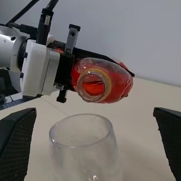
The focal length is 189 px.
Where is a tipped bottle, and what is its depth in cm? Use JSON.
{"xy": [105, 78], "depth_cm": 18.1}
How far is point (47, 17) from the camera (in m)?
0.188
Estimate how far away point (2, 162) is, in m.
0.061
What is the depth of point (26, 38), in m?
0.250
